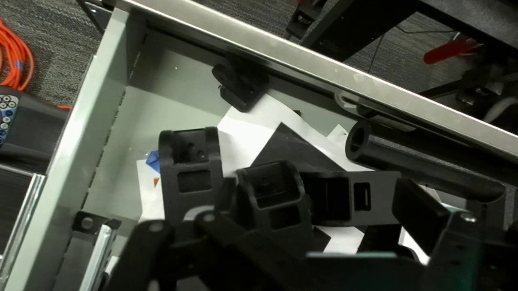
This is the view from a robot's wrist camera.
Set the gripper width for the black bracket at pixel (191,172): how wide is it? Answer in a sentence.

A grasp on the black bracket at pixel (191,172) requires a jaw opening of about 4.4 centimetres.

Compare the depth of the black bracket at pixel (191,172) and the black tube. Which is farther? Answer in a sentence.

Looking at the black bracket at pixel (191,172) and the black tube, the one further back is the black tube.

How long is the black bracket at pixel (191,172) at its longest point? Answer in a sentence.

Judging from the image, the black bracket at pixel (191,172) is about 6.2 centimetres long.

